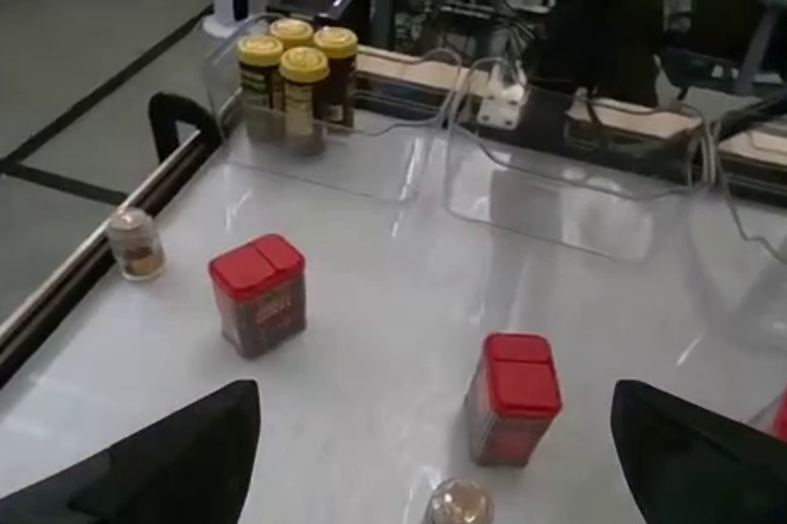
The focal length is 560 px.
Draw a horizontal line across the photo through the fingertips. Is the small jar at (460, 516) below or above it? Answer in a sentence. In the photo, the small jar at (460, 516) is below the fingertips.
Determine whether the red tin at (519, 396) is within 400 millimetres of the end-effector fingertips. yep
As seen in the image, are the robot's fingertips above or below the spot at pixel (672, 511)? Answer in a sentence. In the image, the robot's fingertips are above the spot at pixel (672, 511).
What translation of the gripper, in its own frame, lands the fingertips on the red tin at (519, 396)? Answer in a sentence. Move 0.073 metres to the right, 0.120 metres down and 0.225 metres forward.
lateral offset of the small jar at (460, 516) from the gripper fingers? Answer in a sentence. Relative to the jaws, the side-to-side position of the small jar at (460, 516) is 0.031 metres to the right.
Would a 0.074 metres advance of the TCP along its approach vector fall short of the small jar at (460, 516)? yep
